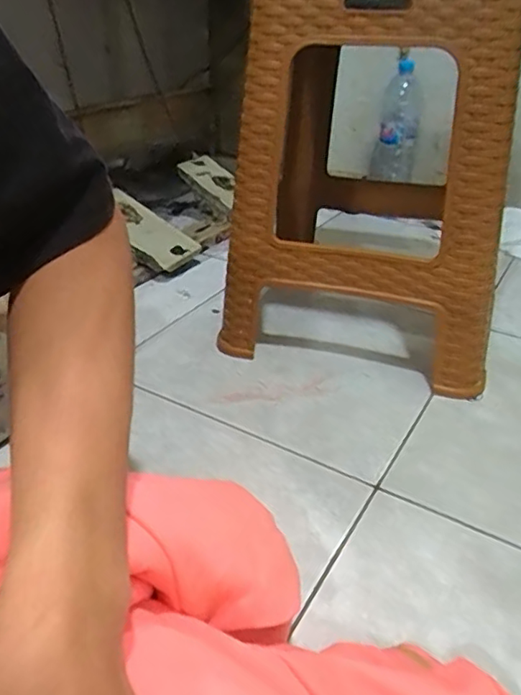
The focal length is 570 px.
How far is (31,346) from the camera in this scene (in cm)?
30.1

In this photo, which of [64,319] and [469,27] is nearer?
[64,319]

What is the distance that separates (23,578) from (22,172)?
193mm

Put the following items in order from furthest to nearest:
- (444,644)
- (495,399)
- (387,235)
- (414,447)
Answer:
1. (387,235)
2. (495,399)
3. (414,447)
4. (444,644)

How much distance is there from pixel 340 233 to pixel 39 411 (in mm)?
1029

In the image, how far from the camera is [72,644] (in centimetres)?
21.8

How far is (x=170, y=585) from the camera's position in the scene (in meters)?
0.326

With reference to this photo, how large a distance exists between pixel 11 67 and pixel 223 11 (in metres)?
1.067

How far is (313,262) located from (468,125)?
22.8 centimetres

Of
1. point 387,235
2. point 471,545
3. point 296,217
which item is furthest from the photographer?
point 387,235

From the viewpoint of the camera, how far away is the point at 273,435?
2.153 feet

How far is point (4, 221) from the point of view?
28.6 centimetres

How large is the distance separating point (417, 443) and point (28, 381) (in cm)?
47.4

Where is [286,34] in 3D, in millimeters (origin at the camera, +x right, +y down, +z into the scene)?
(27, -322, 575)

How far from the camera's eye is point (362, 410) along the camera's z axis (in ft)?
2.282

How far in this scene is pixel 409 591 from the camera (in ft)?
1.623

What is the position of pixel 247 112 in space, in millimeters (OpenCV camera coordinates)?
(-15, -265, 632)

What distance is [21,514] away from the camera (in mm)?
248

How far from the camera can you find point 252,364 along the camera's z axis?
77.7 centimetres

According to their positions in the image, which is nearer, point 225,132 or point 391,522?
point 391,522

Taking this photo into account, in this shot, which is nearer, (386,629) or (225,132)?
(386,629)

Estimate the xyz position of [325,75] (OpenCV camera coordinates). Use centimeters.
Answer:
(8.8, -37.0, 76.2)

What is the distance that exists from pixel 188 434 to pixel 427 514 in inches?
10.67
